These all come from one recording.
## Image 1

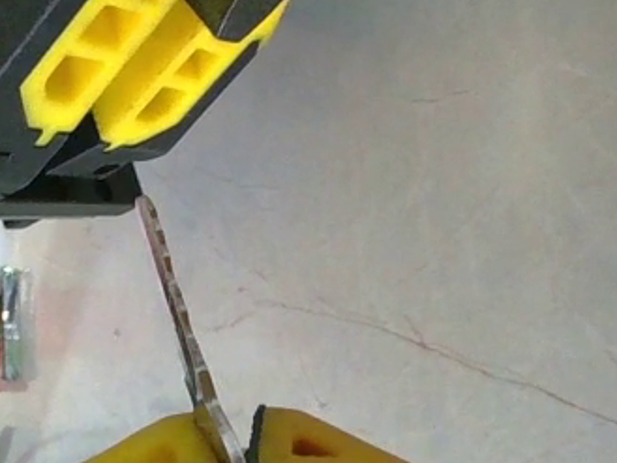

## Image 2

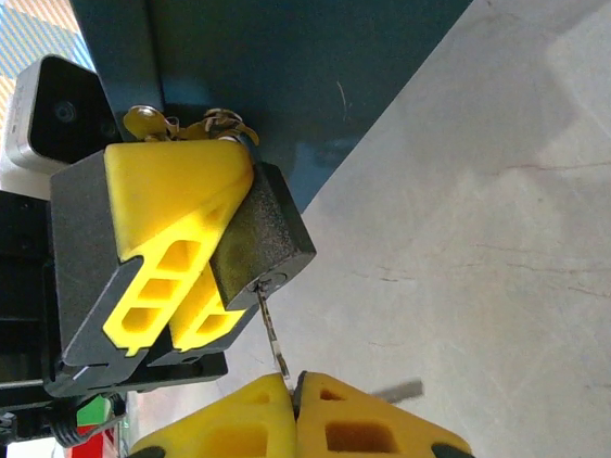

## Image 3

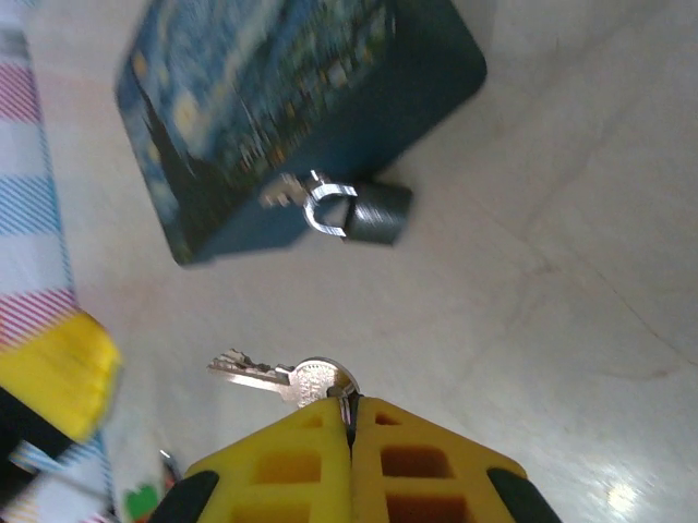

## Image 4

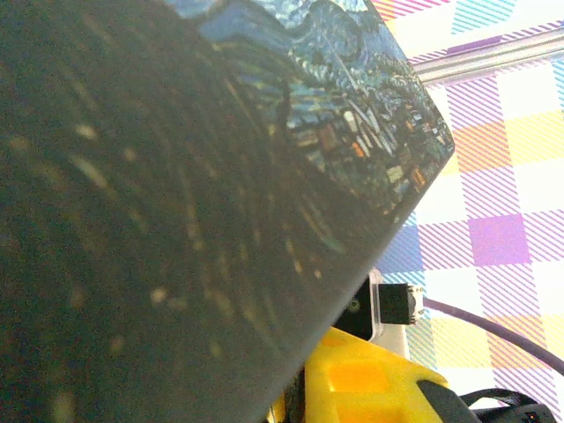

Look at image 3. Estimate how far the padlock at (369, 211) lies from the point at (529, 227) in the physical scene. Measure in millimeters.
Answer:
71
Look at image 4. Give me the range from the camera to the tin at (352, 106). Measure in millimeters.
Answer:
81
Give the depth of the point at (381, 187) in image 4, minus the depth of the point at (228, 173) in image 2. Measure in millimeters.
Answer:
-32
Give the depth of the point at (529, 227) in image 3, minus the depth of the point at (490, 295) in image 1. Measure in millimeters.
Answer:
29
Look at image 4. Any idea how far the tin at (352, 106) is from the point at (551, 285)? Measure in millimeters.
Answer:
695
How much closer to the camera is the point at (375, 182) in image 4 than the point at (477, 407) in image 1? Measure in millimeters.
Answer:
75
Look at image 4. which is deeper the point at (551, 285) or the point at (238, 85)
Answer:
point at (551, 285)
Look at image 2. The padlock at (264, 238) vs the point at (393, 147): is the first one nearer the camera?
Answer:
Yes.
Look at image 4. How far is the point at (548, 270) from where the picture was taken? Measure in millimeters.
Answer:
590
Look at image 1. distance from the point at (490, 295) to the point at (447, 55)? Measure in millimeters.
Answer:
53
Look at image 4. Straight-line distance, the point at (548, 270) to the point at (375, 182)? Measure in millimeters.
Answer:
688
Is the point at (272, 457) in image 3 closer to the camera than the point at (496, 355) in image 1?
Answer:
Yes.
